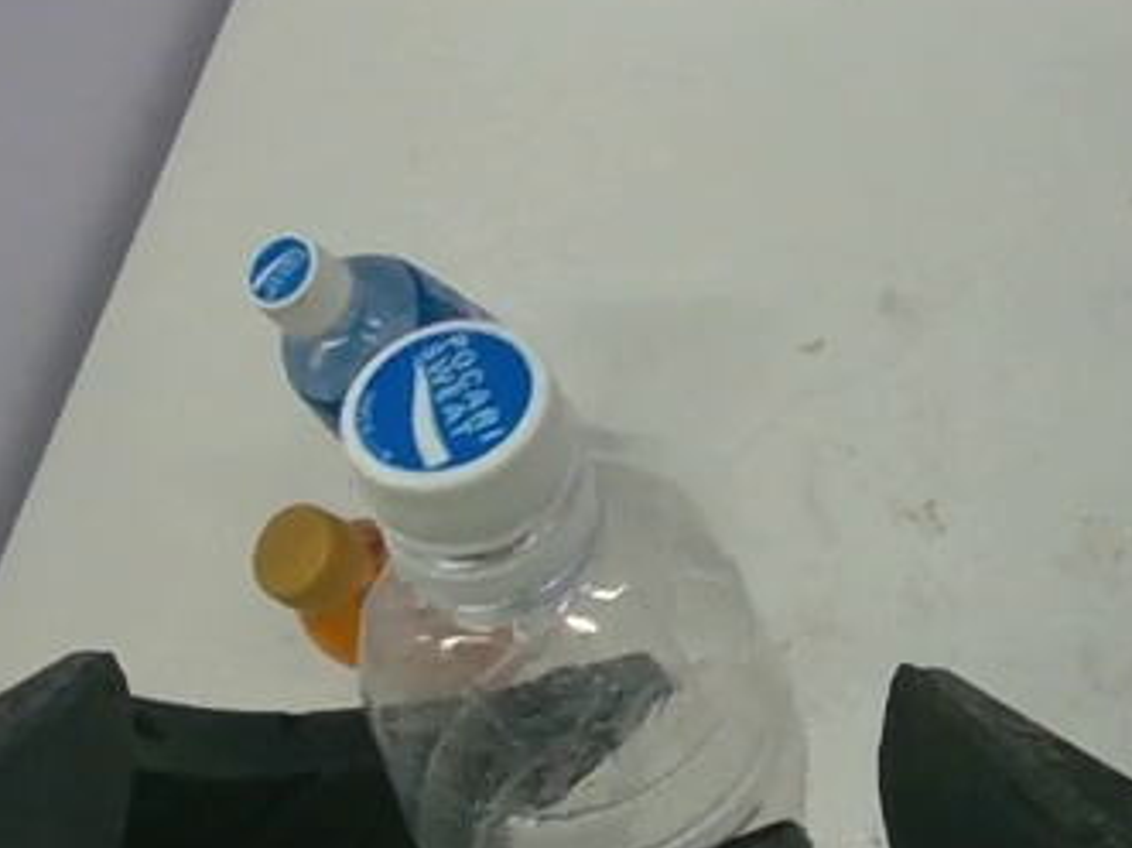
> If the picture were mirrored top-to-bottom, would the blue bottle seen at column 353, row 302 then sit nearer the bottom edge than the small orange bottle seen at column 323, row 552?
yes
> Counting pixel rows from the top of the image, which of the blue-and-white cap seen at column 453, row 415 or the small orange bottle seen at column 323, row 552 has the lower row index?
the blue-and-white cap
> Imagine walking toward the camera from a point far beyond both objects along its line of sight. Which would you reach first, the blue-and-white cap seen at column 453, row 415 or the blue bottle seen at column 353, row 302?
the blue bottle
